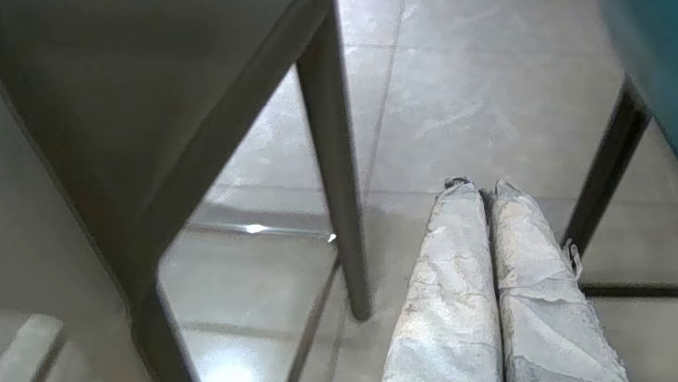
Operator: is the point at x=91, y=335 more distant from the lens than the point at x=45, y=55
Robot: no
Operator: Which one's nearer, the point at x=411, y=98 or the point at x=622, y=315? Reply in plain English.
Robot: the point at x=622, y=315
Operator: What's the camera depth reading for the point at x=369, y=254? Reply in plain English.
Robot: Around 1.072m.
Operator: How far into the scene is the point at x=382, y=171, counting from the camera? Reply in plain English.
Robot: 1.247m, roughly.
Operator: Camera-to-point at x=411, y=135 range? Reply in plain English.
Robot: Looks like 1.335m.
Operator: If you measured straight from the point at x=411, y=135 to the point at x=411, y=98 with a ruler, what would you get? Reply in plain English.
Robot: Looks like 0.150m.
